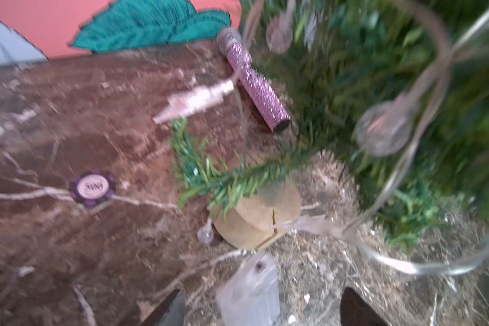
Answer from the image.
If a person looks straight into the lens, is the pink glitter tube near (255, 87) on their left side relative to the purple chip near (92, 188)?
yes

To wedge a folded napkin into the gap between the purple chip near (92, 188) and the pink glitter tube near (255, 87), which side of the purple chip near (92, 188) should it go against, from the camera's view: left or right?
right

Making a collage where they overlap and the real depth order is kept, which of the pink glitter tube near (255, 87) or the purple chip near (92, 188) goes behind?
the pink glitter tube

Suppose the pink glitter tube near (255, 87) and the purple chip near (92, 188) traded spots. Would the pink glitter tube near (255, 87) then be farther from the camera than the purple chip near (92, 188)?
no

